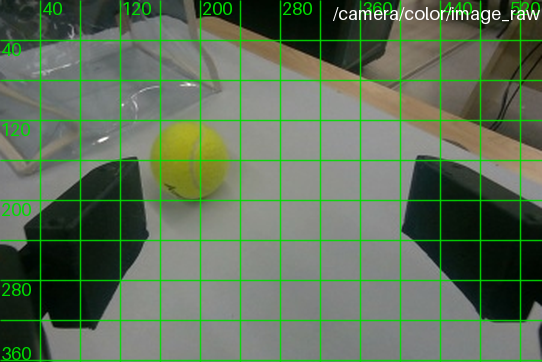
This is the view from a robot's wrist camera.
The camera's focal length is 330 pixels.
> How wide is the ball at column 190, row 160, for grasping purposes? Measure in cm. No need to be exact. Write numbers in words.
seven centimetres
